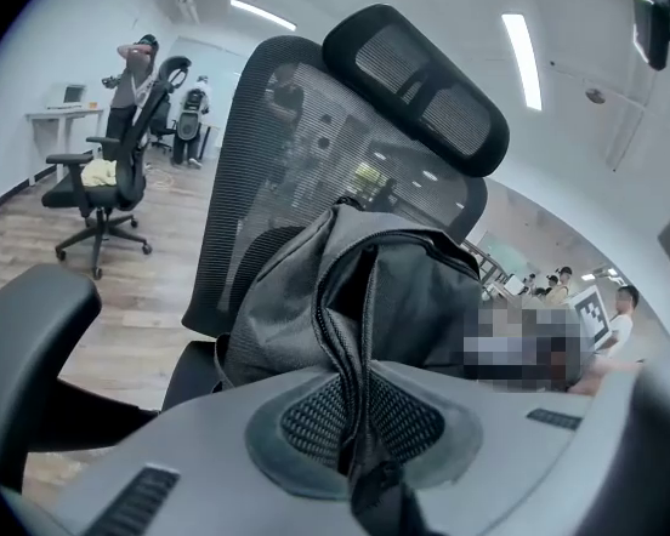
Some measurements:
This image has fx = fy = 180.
| 3D distance between the spot at pixel <345, 102> and the spot at pixel <452, 134> | 20.3 centimetres |
| further back: the spot at pixel <345, 102> or the spot at pixel <463, 234> | the spot at pixel <463, 234> |
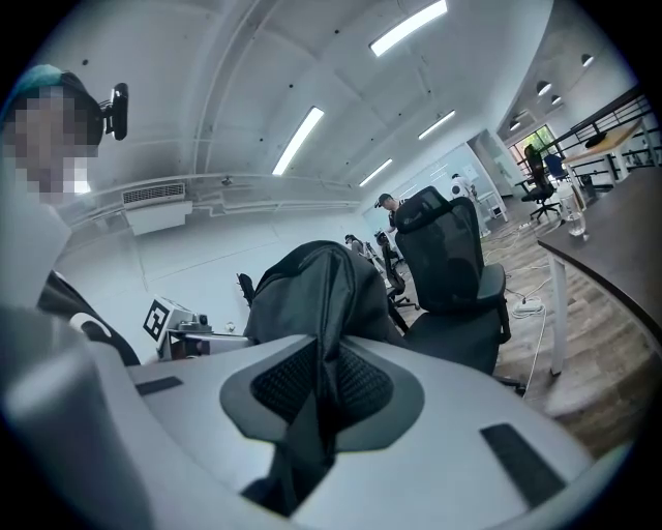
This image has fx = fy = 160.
| 3D distance between the spot at pixel <395, 184> and the spot at pixel <256, 134> | 465.2 centimetres |
| further back: the spot at pixel <297, 130> or the spot at pixel <395, 184> | the spot at pixel <395, 184> |
